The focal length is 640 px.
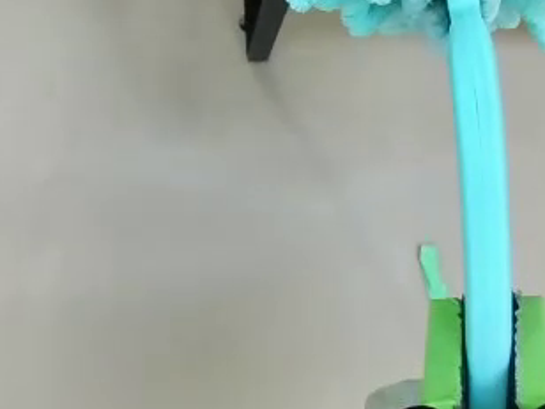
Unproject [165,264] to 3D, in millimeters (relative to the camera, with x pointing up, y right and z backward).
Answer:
(-30, -53, -315)

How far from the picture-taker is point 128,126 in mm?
315

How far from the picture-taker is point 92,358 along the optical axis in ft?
0.99

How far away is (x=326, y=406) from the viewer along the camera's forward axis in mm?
327

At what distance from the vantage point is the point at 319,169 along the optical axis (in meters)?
0.34

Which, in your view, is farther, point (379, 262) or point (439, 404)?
point (379, 262)

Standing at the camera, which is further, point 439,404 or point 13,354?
point 13,354

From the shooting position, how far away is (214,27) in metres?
0.33

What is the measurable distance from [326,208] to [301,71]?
0.243 ft

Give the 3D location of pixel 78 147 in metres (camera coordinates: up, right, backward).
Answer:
(0.028, -0.096, -0.307)

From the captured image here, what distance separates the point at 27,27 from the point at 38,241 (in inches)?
4.35

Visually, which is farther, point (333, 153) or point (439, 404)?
point (333, 153)

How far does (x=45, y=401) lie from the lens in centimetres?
29.4

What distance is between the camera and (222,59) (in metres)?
0.33

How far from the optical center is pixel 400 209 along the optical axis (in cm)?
34.6

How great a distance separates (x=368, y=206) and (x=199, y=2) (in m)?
0.14

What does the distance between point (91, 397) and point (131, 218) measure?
9.3cm

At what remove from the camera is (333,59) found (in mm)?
343

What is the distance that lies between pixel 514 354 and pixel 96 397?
233 mm

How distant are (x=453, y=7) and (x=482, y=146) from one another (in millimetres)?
33

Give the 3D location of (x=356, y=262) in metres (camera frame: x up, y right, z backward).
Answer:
(-0.031, 0.045, -0.339)
